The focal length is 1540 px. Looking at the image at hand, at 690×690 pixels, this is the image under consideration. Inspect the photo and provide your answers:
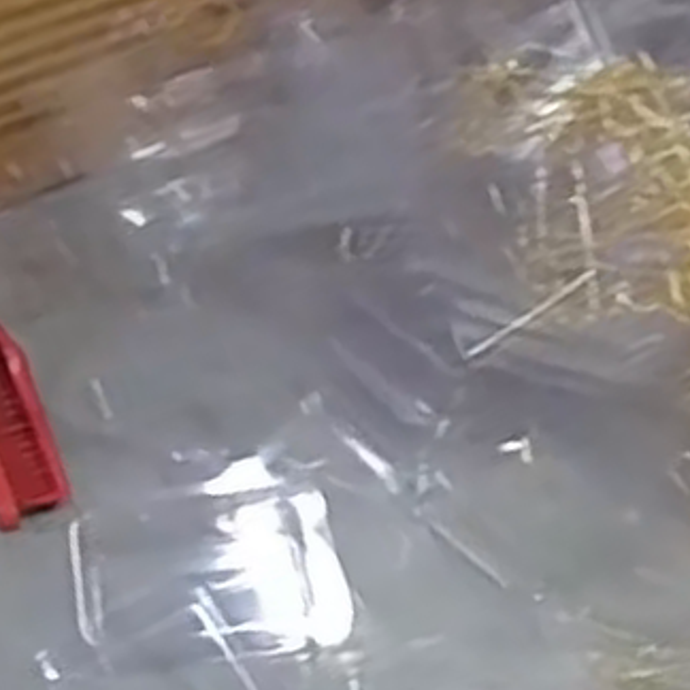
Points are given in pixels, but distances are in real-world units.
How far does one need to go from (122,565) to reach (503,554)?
0.133 m

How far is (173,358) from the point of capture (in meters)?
0.593

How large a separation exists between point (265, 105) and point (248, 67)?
0.060 feet

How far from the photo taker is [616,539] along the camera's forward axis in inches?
21.02

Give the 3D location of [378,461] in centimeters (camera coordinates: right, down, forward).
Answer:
(1.2, 4.2, 55.7)

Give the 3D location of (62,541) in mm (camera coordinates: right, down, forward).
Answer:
(-98, 69, 527)

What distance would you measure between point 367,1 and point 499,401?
0.689ft

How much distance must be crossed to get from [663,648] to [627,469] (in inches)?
2.67

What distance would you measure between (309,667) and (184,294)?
192mm

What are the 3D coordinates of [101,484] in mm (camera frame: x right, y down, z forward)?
(-88, 50, 549)

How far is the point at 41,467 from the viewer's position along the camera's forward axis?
1.813 feet

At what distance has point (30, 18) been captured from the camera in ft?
2.120

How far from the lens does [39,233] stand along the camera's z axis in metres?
0.674

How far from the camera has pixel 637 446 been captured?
0.544m

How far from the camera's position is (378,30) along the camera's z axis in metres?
0.670

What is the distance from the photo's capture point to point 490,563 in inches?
21.16

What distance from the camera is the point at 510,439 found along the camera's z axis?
561 mm
